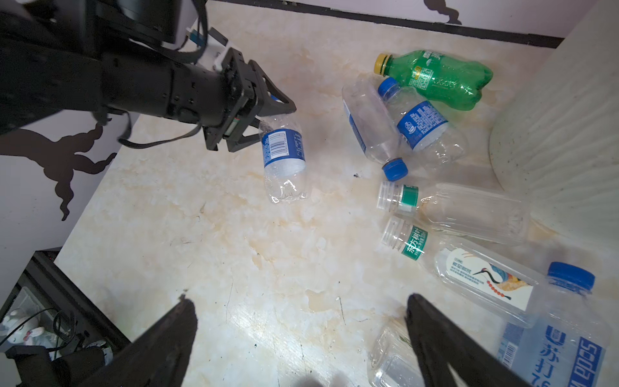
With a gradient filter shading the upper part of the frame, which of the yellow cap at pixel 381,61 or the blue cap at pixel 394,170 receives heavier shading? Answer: the yellow cap
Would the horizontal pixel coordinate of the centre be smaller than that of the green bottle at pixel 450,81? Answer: yes
